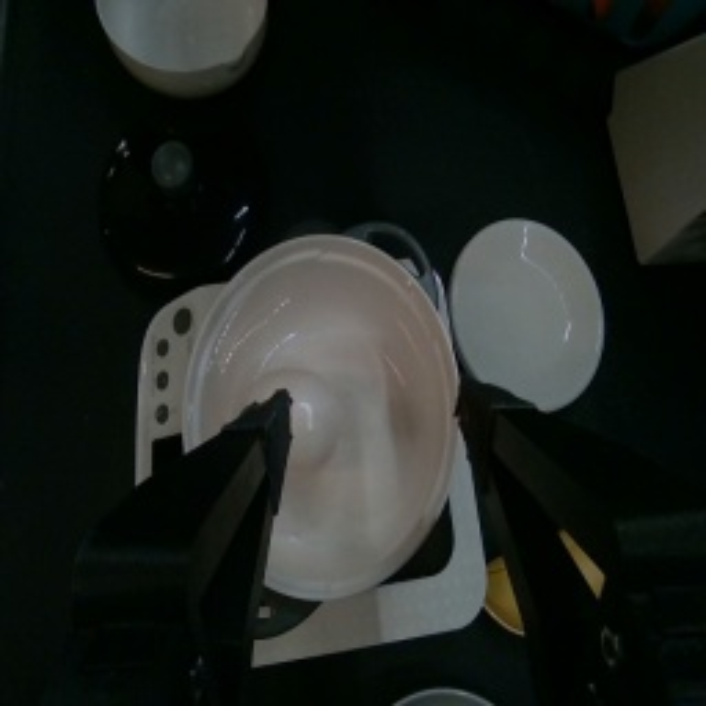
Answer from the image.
### Camera-to-surface at x=577, y=368 range, in cm?
27.7

### I want to know how far the surface at x=517, y=233 is from the camera. Answer in cm.
30.3

### Can you tell me which is farther away, the surface at x=508, y=252 or the surface at x=95, y=398?
surface at x=508, y=252

### The surface at x=86, y=271 — depth, in cm?
27.5

### please estimate depth for the surface at x=503, y=293
Answer in cm.
29.4

### Depth estimate for the surface at x=81, y=81, please. Answer in cm.
31.0

